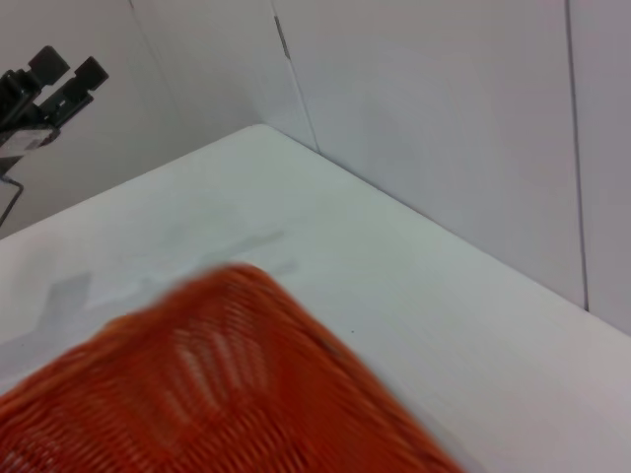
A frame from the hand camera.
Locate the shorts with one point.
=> Not found.
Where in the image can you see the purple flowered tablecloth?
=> No purple flowered tablecloth in this image.
Please verify whether the lens is less than 0.4 m from pixel (376,190).
=> No.
